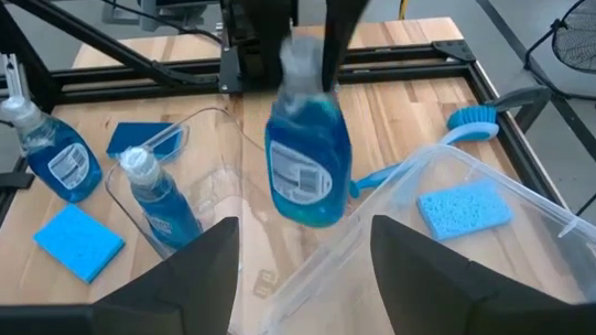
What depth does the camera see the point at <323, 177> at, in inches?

11

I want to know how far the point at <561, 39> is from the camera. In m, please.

1.75

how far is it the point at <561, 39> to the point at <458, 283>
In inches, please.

85

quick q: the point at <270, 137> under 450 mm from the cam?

Yep.

